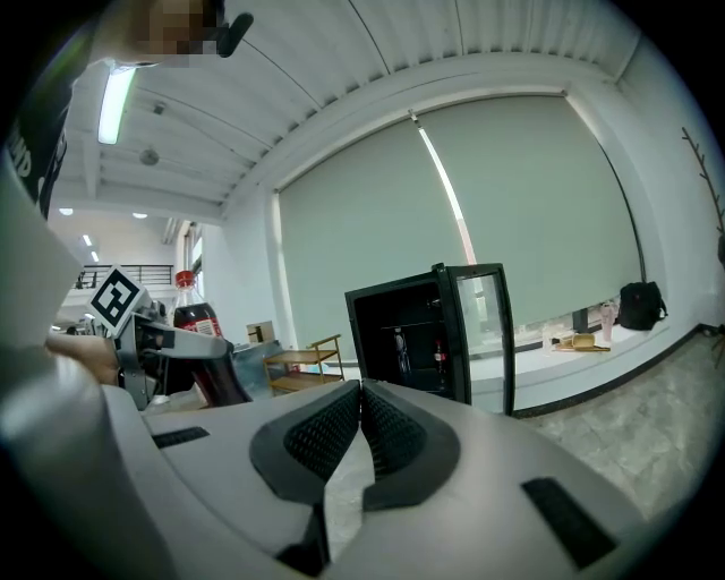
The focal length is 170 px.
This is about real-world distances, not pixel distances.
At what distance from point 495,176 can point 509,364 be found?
1.321m

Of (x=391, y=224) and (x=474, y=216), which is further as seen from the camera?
(x=391, y=224)

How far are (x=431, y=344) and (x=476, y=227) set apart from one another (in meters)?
0.932

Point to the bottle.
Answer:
(197, 318)

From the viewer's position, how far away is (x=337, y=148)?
5.059 ft

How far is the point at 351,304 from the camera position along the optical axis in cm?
66.7

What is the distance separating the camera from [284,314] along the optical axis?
1767mm

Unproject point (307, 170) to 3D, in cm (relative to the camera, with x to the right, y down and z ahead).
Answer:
(-65.4, -142.8, 174.9)

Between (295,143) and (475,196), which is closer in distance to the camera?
(475,196)

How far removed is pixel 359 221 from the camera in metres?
1.471

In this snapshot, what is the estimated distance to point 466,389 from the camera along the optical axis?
43.0 cm

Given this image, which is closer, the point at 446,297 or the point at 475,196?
the point at 446,297

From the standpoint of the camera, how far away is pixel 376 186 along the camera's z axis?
1.393 meters

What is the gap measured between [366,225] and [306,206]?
81.2 centimetres

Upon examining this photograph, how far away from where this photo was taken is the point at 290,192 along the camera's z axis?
1876 mm

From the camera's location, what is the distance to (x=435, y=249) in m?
1.215

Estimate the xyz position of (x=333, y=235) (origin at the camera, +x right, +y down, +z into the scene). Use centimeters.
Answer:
(-27.8, -53.2, 159.1)

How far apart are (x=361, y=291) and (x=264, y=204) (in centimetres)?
198.6
